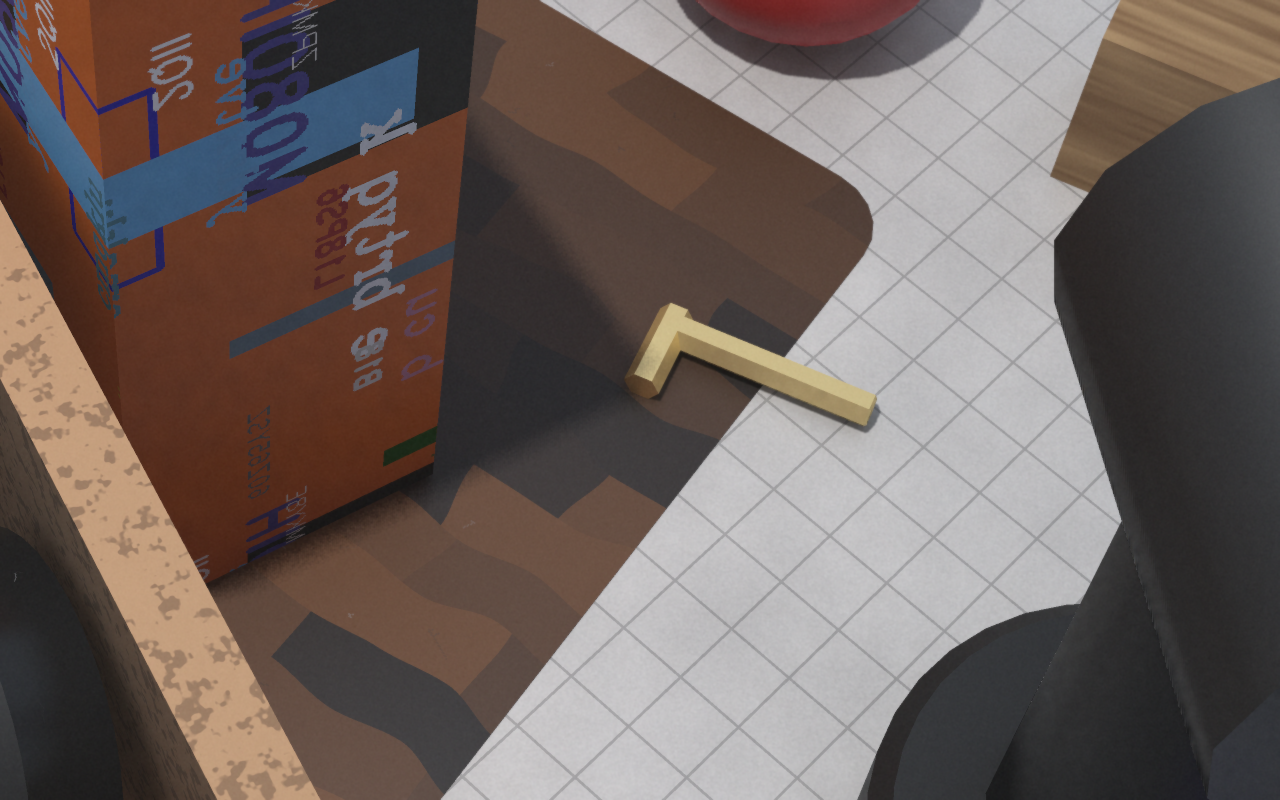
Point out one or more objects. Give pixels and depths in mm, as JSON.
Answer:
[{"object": "hex key", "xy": [739, 361], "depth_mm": 588}]

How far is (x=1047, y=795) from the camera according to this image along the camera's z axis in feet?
1.546

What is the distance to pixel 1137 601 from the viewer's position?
42.0 cm

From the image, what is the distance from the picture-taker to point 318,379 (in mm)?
516

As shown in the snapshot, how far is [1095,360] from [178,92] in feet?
0.455

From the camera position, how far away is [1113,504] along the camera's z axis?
587 mm

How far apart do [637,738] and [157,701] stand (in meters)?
0.150

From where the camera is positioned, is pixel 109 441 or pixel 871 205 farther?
pixel 871 205

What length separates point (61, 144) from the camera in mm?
445

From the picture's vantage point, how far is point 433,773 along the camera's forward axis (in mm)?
539

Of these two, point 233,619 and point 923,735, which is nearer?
point 923,735

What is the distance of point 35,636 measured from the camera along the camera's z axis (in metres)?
0.430

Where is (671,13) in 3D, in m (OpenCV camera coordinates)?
(0.007, -0.086, 0.643)

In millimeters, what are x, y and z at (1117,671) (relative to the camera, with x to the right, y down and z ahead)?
(71, 41, 433)

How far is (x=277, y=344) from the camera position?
1.635 feet

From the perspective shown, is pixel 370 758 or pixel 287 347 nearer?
pixel 287 347

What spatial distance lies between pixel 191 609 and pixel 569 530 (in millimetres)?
161

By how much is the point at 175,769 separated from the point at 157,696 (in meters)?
0.015
